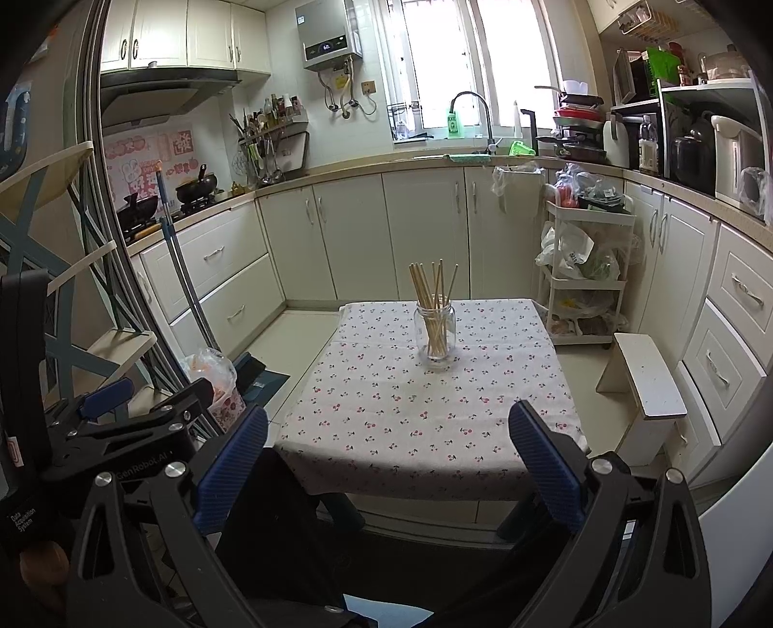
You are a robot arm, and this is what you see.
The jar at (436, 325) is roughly 82 mm across.
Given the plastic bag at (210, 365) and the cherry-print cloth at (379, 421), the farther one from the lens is the plastic bag.
